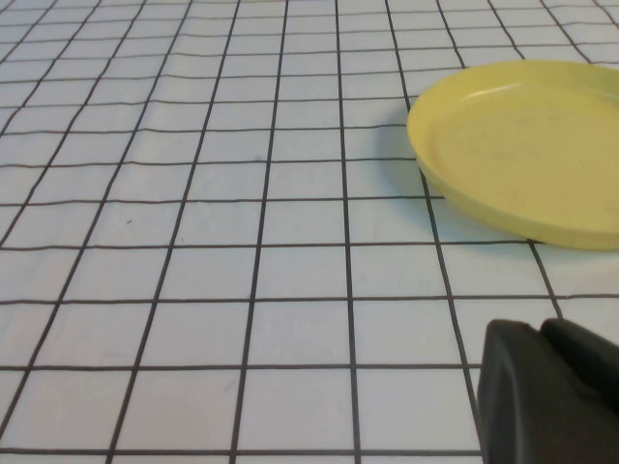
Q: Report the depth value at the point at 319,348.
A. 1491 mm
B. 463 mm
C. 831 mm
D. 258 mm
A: D. 258 mm
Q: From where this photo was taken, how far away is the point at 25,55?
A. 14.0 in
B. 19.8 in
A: B. 19.8 in
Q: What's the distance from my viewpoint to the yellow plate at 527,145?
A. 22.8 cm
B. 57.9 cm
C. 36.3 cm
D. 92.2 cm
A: C. 36.3 cm
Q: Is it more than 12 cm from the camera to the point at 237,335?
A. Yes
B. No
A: A. Yes
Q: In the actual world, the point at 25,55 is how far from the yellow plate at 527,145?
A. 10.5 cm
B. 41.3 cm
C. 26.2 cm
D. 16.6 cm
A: B. 41.3 cm
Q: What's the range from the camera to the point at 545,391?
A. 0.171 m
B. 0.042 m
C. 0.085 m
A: C. 0.085 m
